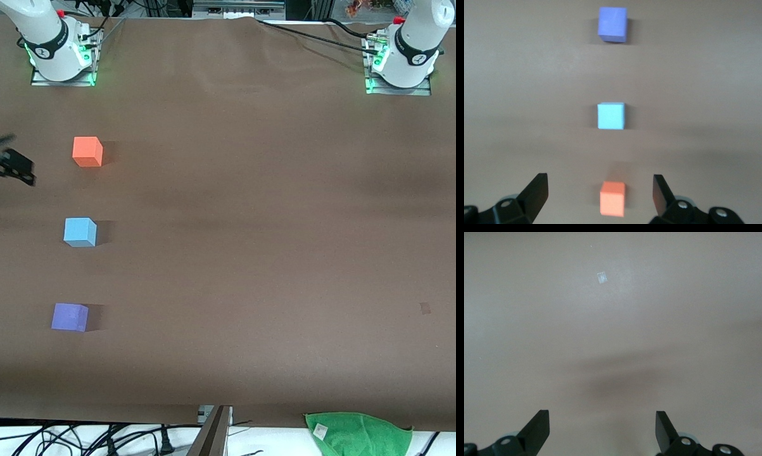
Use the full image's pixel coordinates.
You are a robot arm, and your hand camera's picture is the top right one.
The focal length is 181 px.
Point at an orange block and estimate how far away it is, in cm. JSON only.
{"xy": [613, 198], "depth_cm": 47.4}
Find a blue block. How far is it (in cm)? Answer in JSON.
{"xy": [610, 116], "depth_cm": 43.5}
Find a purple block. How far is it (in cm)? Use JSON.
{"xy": [613, 24], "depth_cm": 40.5}
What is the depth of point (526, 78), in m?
0.508
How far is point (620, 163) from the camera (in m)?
0.515
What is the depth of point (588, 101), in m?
0.499
